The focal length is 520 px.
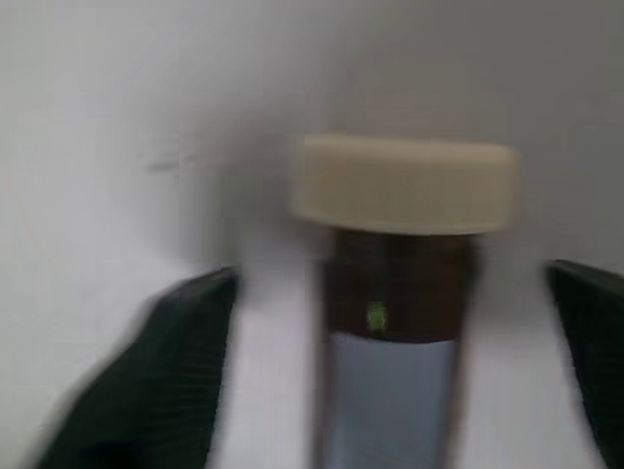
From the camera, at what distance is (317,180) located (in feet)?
0.260

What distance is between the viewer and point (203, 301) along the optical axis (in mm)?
82

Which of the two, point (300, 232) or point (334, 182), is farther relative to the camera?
point (300, 232)

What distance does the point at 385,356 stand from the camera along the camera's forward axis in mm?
85

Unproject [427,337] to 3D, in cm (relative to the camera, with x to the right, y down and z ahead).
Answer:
(1.9, 1.7, 8.4)

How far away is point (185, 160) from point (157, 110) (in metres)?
0.010

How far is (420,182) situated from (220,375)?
0.151ft

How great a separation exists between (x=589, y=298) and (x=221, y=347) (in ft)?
0.199

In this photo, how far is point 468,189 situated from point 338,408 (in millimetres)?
44

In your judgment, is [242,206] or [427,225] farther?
[242,206]

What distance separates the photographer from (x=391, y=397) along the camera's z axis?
0.284 ft

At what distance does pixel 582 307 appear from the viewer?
81mm

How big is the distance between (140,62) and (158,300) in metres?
0.045

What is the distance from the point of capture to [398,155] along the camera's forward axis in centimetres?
7.3

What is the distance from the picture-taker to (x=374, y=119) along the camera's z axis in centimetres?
9.2

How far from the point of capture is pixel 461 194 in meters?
0.074

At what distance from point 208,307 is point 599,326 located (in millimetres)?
61

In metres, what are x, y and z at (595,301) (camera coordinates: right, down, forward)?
(0.044, 0.010, 0.077)

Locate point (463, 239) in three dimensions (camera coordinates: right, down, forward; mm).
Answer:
(25, 1, 84)

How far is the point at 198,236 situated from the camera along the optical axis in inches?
4.02
